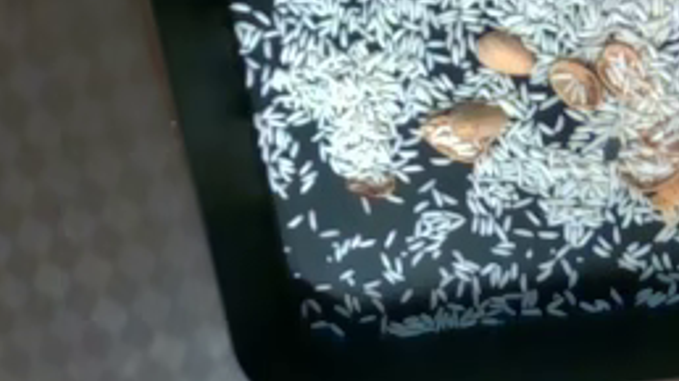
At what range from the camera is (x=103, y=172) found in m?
0.308

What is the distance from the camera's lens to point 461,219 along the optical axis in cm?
28.3

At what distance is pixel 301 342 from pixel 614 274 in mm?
110

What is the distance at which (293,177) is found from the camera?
29.2 cm

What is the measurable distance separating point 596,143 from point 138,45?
15.4cm

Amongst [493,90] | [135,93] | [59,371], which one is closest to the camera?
[493,90]

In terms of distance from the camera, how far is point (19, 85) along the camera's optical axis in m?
0.308

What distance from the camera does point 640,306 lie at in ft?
0.906

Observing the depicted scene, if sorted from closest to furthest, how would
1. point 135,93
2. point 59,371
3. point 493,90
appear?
point 493,90 < point 135,93 < point 59,371

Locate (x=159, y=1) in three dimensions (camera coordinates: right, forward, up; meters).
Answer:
(-0.055, 0.277, 0.058)

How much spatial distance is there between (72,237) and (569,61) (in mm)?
184

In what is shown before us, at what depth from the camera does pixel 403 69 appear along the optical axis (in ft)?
0.911

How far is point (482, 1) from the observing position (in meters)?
0.269

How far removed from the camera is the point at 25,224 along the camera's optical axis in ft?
1.043

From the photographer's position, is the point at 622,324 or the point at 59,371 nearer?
the point at 622,324

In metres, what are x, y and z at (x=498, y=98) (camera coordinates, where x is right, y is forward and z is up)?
(0.051, 0.273, 0.029)

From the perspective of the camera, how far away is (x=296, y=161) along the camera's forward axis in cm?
29.1

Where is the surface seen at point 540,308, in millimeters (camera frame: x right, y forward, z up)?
(68, 283, -40)

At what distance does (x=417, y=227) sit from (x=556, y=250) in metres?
0.047

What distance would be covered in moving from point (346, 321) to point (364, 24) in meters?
0.101

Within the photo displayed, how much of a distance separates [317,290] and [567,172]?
94 mm
